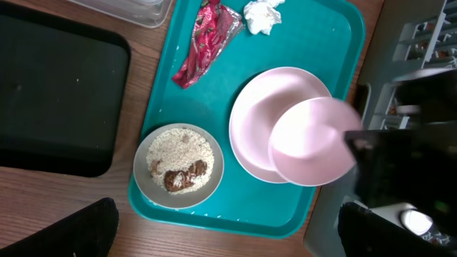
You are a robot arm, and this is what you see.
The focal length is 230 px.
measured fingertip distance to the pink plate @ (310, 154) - 29 centimetres
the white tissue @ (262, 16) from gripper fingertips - 31 centimetres
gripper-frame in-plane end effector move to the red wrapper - left: 2 centimetres, up: 6 centimetres
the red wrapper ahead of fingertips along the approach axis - 28 centimetres
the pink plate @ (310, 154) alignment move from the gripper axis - right: 13 centimetres, down: 12 centimetres
